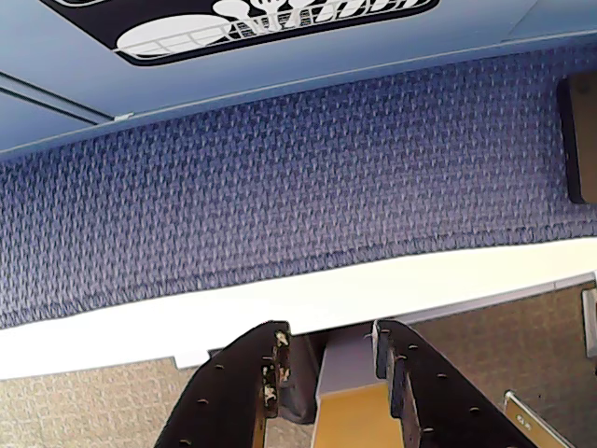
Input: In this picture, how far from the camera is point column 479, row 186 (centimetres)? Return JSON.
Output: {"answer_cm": 34.7}
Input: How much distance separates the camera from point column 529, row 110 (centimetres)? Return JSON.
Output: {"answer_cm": 34.1}
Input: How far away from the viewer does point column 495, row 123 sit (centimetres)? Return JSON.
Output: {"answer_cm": 34.3}
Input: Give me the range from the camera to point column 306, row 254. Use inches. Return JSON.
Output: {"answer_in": 14.0}
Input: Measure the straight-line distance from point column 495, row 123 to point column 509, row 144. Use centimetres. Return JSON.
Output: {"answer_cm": 1.4}
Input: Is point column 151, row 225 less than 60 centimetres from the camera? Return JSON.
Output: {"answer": true}
